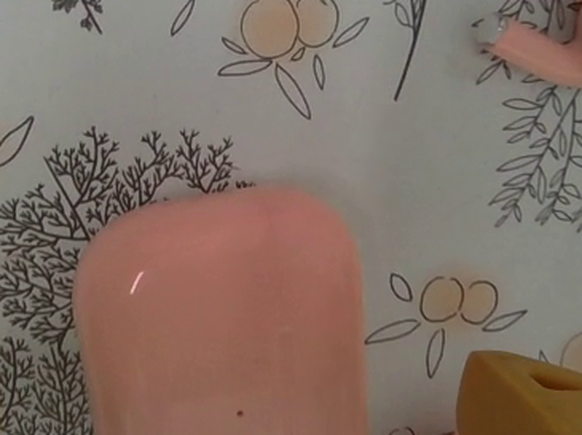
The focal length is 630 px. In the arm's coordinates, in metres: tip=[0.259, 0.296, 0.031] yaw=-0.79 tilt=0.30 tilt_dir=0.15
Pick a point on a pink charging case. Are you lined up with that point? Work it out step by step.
Pink charging case: pixel (219, 300)
Where the gripper would land: (227, 383)
Gap right in the image ≈ -0.001 m
Gap up in the image ≈ 0.013 m
Image right, in the arm's axes = (cos(yaw), sin(yaw)) = (cos(-0.79), sin(-0.79)) = (0.704, -0.710)
Image up, in the arm's axes = (-sin(yaw), cos(yaw)) = (0.710, 0.704)
Move = gap right * image right + gap up * image up = -0.001 * (0.704, -0.710) + 0.013 * (0.710, 0.704) = (0.009, 0.010) m
New position = tip + move = (0.259, 0.296) + (0.009, 0.010) = (0.268, 0.306) m
Length of the move = sqrt(0.009^2 + 0.010^2) = 0.013 m
Lined up (within 0.02 m)? 0.013 < 0.02, so yes
